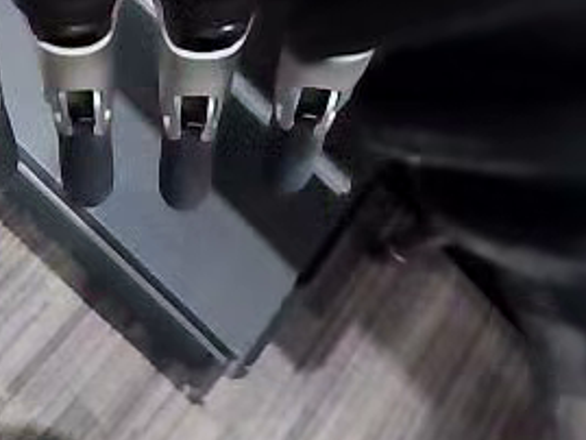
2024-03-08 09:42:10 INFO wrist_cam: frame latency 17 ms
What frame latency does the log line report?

17 ms

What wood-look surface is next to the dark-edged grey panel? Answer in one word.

Floor

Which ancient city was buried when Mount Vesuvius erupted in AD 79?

Pompeii was buried by the eruption of Mount Vesuvius in AD 79.

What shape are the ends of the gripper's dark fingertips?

Rounded

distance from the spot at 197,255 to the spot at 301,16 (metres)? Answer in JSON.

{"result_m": 0.471}

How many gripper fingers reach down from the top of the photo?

Three

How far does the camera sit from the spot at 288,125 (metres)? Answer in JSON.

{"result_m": 0.147}

